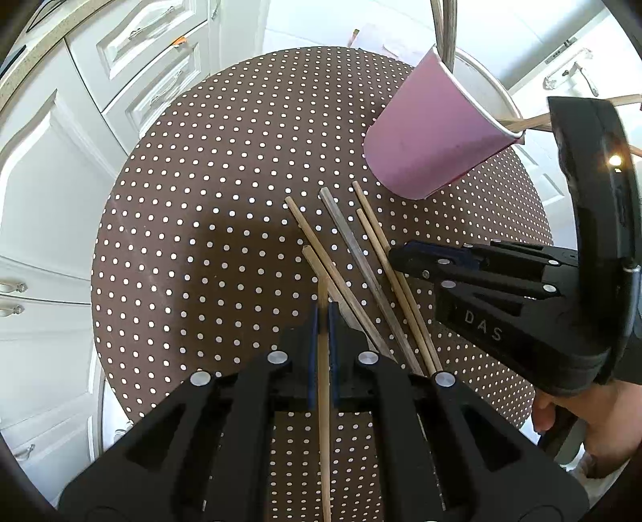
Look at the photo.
Seen from the camera, the brown polka-dot bench at pixel (193, 225) lies at a depth of 0.146m.
From where the picture was taken, the pink paper cup at pixel (433, 137) is about 0.128m away.
In camera coordinates, pixel (417, 100) has a depth of 0.119m.
Of the two, pixel (492, 92) and pixel (143, 98), the farther is pixel (143, 98).
The camera's distance to pixel (510, 303) comes out to 0.077m.
Looking through the camera, pixel (498, 311) is about 0.076m away.
